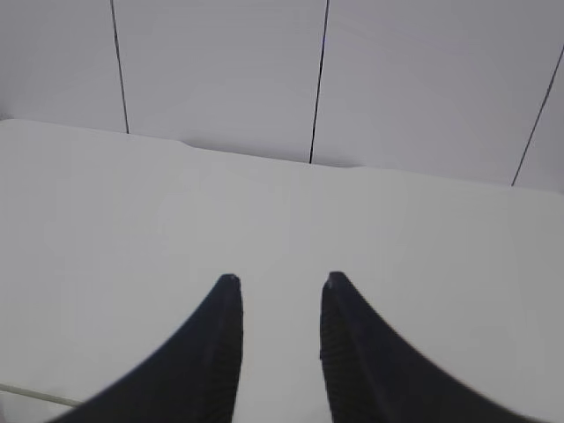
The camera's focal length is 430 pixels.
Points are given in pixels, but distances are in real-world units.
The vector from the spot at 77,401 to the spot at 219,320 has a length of 40 cm.
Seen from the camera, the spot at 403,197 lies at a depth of 78 cm.
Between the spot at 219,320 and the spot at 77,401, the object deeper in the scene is the spot at 77,401.
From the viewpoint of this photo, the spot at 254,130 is 89 cm away.
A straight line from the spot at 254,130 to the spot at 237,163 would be 8 cm long.
